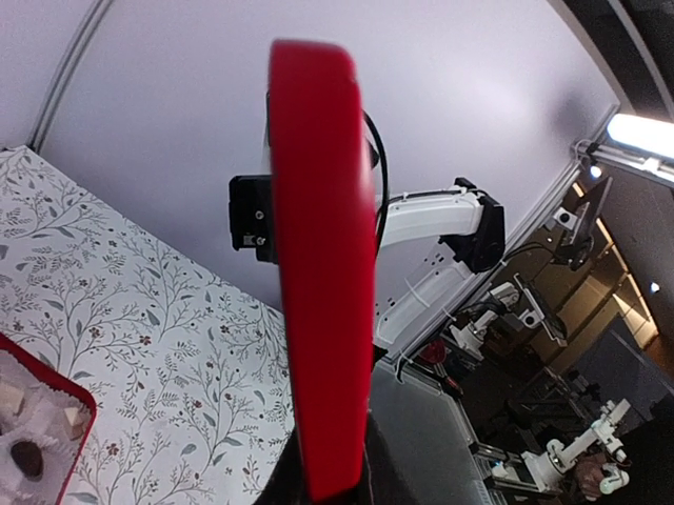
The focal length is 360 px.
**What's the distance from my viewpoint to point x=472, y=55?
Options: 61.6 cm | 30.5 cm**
61.6 cm

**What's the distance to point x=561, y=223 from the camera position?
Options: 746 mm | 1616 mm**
746 mm

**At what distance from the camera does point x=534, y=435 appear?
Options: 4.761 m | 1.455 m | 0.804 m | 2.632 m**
2.632 m

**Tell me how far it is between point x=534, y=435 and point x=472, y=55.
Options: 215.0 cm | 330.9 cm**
330.9 cm

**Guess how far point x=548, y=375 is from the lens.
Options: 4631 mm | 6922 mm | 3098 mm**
3098 mm

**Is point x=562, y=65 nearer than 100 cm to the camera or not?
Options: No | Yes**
Yes

